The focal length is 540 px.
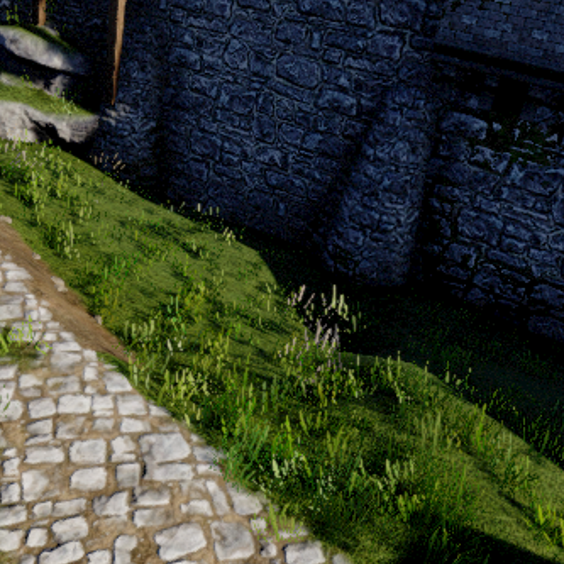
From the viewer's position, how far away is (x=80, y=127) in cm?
1598

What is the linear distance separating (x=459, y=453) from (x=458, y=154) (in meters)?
8.39

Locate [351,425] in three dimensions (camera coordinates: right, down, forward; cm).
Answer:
(86, 170, 691)

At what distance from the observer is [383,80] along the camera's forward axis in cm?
1334

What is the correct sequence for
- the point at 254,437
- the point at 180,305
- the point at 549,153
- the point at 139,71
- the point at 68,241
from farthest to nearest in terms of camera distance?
the point at 139,71 → the point at 549,153 → the point at 68,241 → the point at 180,305 → the point at 254,437

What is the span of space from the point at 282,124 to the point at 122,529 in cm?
1200

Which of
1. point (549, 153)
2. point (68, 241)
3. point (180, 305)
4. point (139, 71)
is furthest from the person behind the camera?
point (139, 71)

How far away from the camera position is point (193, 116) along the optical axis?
16235 millimetres

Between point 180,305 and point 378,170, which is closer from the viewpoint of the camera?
point 180,305

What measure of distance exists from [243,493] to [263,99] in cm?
1173

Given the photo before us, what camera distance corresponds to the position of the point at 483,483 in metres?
6.74

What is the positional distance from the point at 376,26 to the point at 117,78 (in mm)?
7823

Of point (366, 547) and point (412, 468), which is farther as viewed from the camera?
point (412, 468)

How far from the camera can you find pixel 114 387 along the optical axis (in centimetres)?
669

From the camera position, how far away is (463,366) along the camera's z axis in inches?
399

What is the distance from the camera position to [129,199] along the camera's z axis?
1522 centimetres

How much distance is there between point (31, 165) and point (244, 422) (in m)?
10.7

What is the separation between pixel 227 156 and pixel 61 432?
38.2ft

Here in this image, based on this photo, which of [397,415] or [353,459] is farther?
[397,415]

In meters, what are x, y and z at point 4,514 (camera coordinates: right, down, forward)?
(-2.40, 1.96, 5.13)

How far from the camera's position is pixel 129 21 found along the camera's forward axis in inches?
614

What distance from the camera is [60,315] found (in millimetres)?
7731

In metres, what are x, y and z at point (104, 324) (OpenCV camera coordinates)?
(-2.86, 0.62, 9.05)
